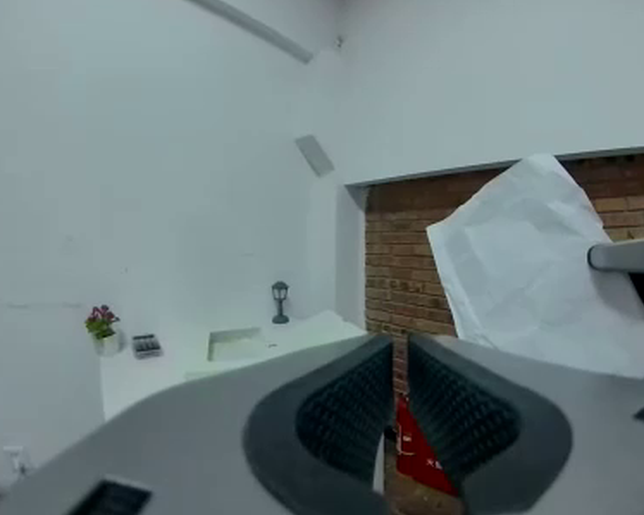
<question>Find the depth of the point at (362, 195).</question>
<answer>about 1.417 m</answer>
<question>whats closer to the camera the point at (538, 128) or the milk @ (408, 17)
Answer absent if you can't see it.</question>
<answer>absent</answer>
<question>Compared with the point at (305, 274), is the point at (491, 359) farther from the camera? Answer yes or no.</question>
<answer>no</answer>
